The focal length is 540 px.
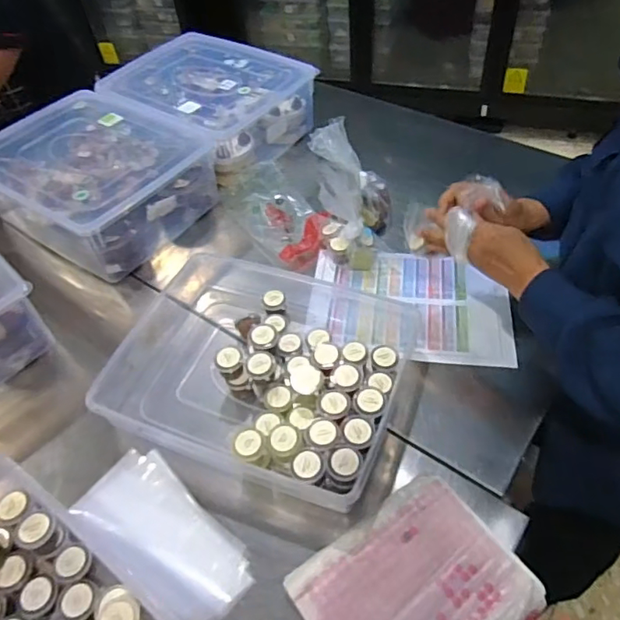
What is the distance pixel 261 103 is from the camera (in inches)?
40.40

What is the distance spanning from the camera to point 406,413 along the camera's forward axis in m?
0.69

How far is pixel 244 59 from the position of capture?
1070 mm

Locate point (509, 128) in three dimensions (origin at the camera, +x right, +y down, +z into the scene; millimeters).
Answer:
(755, -688, 2018)

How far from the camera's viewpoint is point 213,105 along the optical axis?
3.352 ft

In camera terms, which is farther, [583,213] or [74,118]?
[74,118]

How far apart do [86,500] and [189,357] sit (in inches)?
8.74

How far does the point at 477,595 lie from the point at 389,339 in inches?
12.89

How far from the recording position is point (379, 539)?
23.11 inches

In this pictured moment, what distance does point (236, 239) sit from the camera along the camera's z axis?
94.9 centimetres

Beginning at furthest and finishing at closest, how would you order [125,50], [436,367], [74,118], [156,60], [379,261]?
[125,50] → [156,60] → [74,118] → [379,261] → [436,367]

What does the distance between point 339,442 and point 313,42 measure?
2032mm

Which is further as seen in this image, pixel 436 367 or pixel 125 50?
pixel 125 50

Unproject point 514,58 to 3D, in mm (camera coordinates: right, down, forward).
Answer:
(736, -904, 1906)

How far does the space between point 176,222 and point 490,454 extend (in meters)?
0.60

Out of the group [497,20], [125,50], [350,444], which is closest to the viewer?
[350,444]

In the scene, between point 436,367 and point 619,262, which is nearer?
point 619,262

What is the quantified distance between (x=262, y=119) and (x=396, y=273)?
1.389 ft

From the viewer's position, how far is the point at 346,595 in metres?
0.56

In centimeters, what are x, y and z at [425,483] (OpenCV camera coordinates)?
(13.3, 19.8, 62.5)

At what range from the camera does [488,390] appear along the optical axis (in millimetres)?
702

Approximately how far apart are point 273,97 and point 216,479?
718mm

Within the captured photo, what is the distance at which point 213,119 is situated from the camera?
96.2 centimetres
